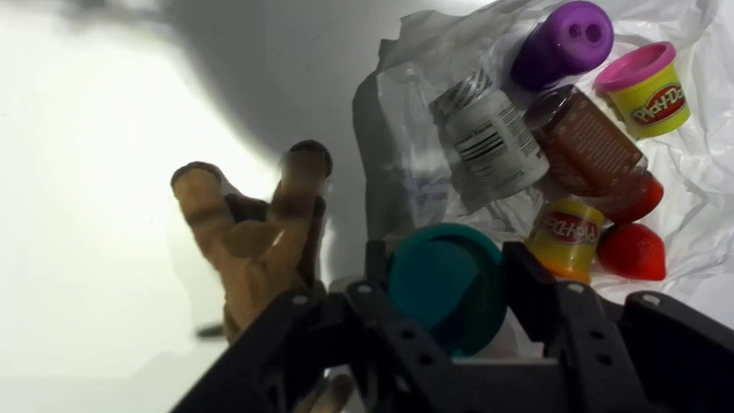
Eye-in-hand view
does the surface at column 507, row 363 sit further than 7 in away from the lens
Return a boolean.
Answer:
False
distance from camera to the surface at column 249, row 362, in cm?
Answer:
9.3 cm
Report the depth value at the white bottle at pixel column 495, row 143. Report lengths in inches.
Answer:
10.8 in
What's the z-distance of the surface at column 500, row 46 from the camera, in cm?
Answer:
30.0 cm
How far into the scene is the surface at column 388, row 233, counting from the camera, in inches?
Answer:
12.5 in
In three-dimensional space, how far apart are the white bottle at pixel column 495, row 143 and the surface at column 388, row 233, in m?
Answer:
0.101 m
